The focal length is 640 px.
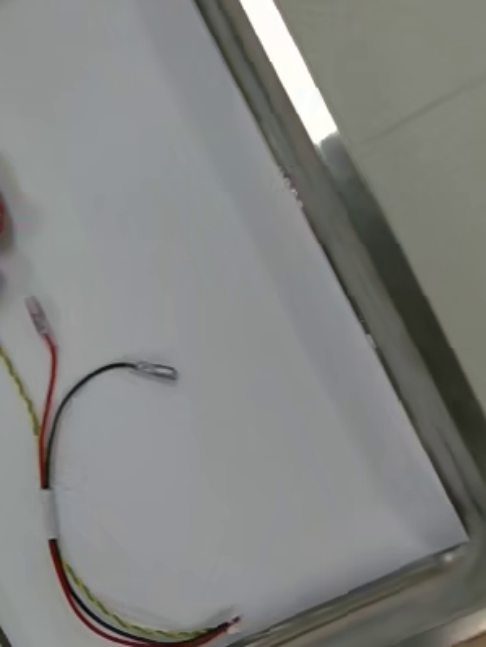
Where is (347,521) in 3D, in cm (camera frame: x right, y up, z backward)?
(4.5, -8.5, -26.8)

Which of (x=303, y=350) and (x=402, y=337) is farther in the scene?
(x=303, y=350)

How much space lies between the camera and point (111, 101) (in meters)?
0.284

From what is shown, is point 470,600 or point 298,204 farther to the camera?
point 298,204

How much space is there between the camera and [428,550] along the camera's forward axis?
263 mm

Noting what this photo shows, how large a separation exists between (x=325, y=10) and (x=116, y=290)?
144 millimetres

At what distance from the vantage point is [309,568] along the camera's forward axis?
10.59 inches

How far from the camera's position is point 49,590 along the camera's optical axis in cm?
28.5

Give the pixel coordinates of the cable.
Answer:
(51,514)

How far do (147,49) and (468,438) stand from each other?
0.205 m

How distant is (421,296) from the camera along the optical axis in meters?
0.238

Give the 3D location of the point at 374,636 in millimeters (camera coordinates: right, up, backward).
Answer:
(53, -126, -245)

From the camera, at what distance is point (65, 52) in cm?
28.7

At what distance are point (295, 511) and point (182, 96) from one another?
0.595ft

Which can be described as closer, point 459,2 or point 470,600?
point 470,600

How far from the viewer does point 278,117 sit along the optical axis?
0.267 meters

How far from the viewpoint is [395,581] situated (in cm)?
26.2

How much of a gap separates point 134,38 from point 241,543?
8.64 inches
